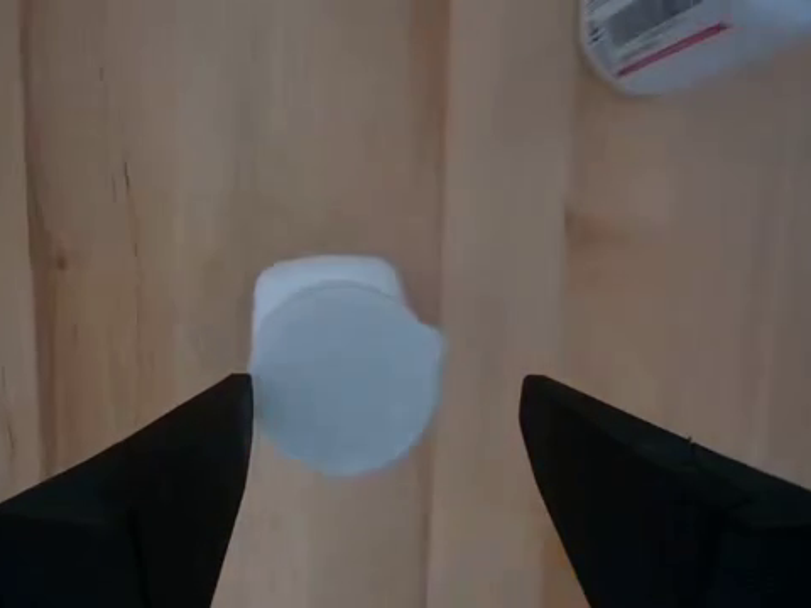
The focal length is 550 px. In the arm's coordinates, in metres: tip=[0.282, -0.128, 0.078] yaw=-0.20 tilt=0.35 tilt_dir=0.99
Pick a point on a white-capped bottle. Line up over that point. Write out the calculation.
White-capped bottle: pixel (342, 372)
Where the gripper would land: (394, 403)
Gap right in the image: about -0.011 m
Gap up in the image: about 0.007 m
Image right, in the arm's axes = (cos(yaw), sin(yaw)) = (cos(-0.20), sin(-0.20)) = (0.980, -0.199)
Image up, in the arm's axes = (-sin(yaw), cos(yaw)) = (0.199, 0.980)
Move = gap right * image right + gap up * image up = -0.011 * (0.980, -0.199) + 0.007 * (0.199, 0.980) = (-0.009, 0.009) m
New position = tip + move = (0.282, -0.128) + (-0.009, 0.009) = (0.273, -0.119) m
Distance to move = sqrt((-0.009)^2 + 0.009^2) = 0.013 m
Already lined up (within 0.02 m)? 0.013 < 0.02, so yes
